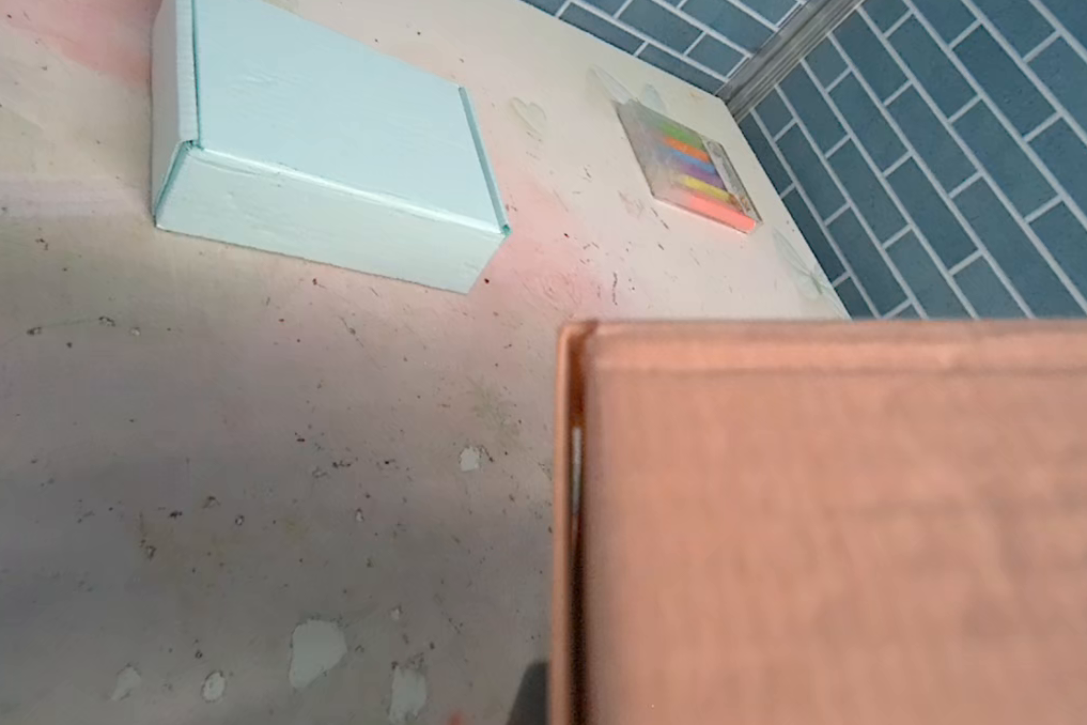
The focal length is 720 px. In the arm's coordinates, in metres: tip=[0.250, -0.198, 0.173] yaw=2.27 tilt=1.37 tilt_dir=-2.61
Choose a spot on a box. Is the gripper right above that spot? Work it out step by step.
Box: pixel (1077, 573)
Spot straight below the gripper: (568, 693)
Error right in the picture ≈ -0.003 m
Error up in the picture ≈ -0.012 m (measured parallel to the ground, though from here the point appears above the landing spot)
Picture right, in the arm's axes = (cos(yaw), sin(yaw)) = (cos(2.27), sin(2.27)) = (-0.644, 0.765)
Picture up, in the arm's axes = (-sin(yaw), cos(yaw)) = (-0.765, -0.644)
Move = error right · picture right + error up · picture up = -0.003 · (-0.644, 0.765) + (-0.012) · (-0.765, -0.644) = (0.011, 0.005) m
Goal = tip + move = (0.250, -0.198) + (0.011, 0.005) = (0.261, -0.193) m
Distance to move = √(0.011² + 0.005²) = 0.012 m
Lined up (within 0.02 m)? 0.012 < 0.02, so yes
